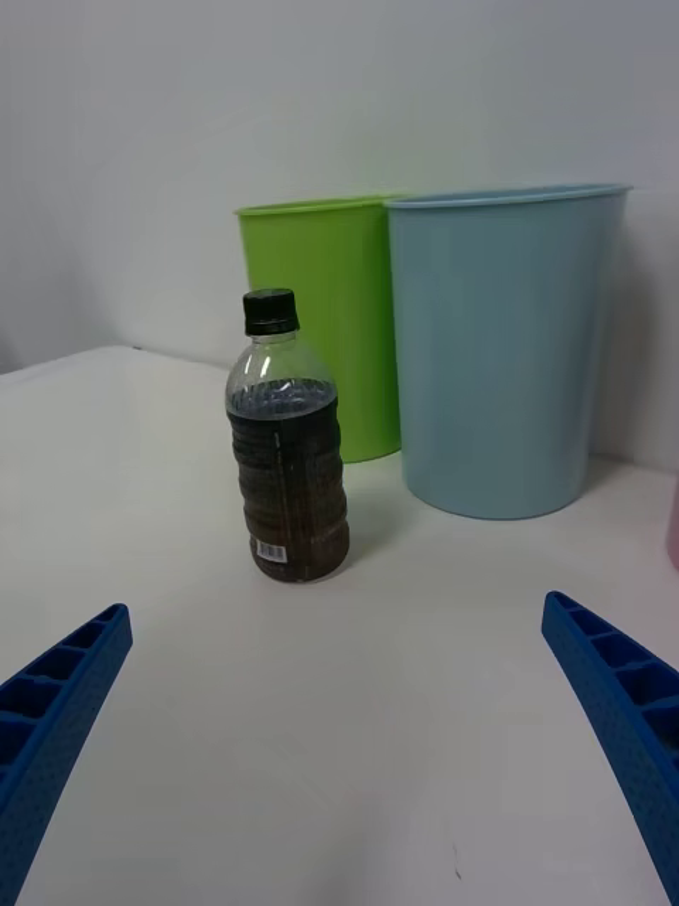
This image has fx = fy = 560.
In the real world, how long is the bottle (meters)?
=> 0.184 m
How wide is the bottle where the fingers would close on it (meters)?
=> 0.065 m
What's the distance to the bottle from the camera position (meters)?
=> 0.320 m
